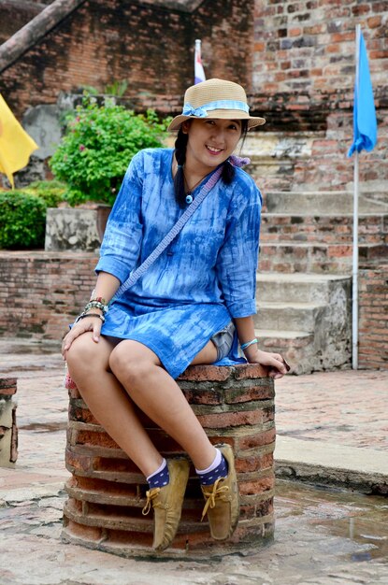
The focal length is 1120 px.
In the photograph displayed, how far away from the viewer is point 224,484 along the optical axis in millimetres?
3701

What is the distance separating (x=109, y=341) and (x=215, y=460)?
0.53m

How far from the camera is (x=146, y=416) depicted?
379 cm

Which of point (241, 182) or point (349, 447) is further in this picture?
point (349, 447)

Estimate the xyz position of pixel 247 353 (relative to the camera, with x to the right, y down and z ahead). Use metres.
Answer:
(0.19, 0.22, 4.05)

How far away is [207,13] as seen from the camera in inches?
849

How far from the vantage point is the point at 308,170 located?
1443 cm

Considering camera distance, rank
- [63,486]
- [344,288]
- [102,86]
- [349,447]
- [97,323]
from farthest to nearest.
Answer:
1. [102,86]
2. [344,288]
3. [349,447]
4. [63,486]
5. [97,323]

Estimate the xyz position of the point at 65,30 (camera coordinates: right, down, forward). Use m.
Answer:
(-2.21, -4.52, 19.22)

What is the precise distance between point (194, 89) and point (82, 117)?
963 centimetres

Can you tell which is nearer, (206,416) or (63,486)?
(206,416)

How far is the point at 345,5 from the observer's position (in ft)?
52.1

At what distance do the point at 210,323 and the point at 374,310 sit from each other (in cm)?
750

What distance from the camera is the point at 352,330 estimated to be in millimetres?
11273

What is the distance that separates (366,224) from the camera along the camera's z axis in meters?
12.1

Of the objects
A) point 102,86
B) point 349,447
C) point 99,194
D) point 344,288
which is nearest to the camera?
point 349,447

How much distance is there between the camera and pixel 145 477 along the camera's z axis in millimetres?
3746

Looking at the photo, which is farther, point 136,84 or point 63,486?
point 136,84

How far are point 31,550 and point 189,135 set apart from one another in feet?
5.16

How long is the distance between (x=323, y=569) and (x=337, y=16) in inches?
526

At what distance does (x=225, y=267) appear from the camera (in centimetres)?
409

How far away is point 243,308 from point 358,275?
24.4ft

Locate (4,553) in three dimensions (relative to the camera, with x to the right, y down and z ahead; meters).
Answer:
(-0.64, 0.88, 3.75)
